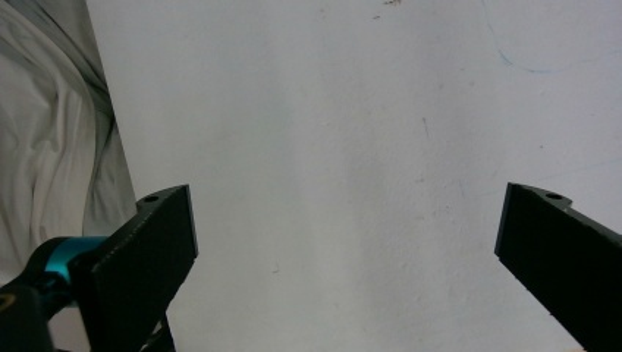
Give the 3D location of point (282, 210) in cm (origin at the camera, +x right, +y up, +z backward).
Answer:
(-2.2, -2.7, -25.0)

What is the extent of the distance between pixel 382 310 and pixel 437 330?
44 millimetres

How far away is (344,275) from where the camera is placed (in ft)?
0.805

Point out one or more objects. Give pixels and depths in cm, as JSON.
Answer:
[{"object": "white table cover", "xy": [330, 110], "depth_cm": 24.4}]

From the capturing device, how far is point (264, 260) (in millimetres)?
252

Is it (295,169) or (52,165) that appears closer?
(295,169)

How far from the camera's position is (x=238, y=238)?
0.254m

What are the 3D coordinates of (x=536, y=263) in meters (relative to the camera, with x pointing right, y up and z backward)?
(0.058, -0.023, -0.082)

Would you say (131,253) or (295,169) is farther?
(295,169)

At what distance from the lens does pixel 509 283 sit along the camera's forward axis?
232mm

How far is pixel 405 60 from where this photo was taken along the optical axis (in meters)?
0.237

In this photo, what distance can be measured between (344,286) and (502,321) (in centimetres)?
11.8

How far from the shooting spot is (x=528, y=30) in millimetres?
227

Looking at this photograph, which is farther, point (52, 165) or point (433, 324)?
point (52, 165)

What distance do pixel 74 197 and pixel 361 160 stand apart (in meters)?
0.340

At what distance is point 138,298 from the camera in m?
0.069

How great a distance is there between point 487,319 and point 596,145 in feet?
0.478

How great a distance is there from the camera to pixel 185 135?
0.844 feet
